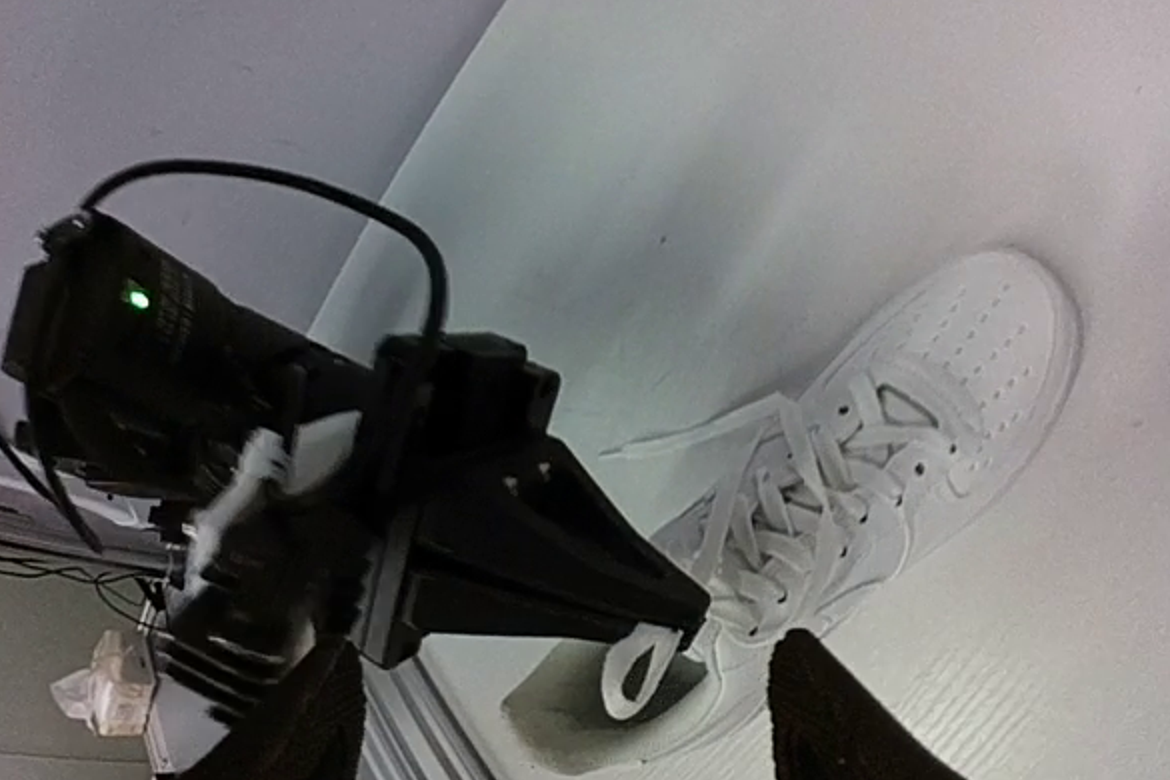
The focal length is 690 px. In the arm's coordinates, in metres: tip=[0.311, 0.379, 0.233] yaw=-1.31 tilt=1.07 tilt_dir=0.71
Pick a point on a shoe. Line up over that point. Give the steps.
Shoe: at (865, 469)
Going straight down, the gripper lands at: (907, 613)
Gap right in the image ≈ 0.009 m (as if seen from straight overhead; perspective puts the point's pixel left of the landing spot)
Gap up in the image ≈ 0.052 m
Image right, in the arm's axes = (cos(yaw), sin(yaw)) = (cos(-1.31), sin(-1.31)) = (0.258, -0.966)
Image up, in the arm's axes = (-sin(yaw), cos(yaw)) = (0.966, 0.258)
Move = gap right × image right + gap up × image up = 0.009 × (0.258, -0.966) + 0.052 × (0.966, 0.258) = (0.053, 0.005) m
Target = tip + move = (0.311, 0.379) + (0.053, 0.005) = (0.364, 0.384) m
Distance to move = √(0.053² + 0.005²) = 0.053 m
Lined up before moving (within 0.02 m)? 0.053 ≥ 0.02, so no
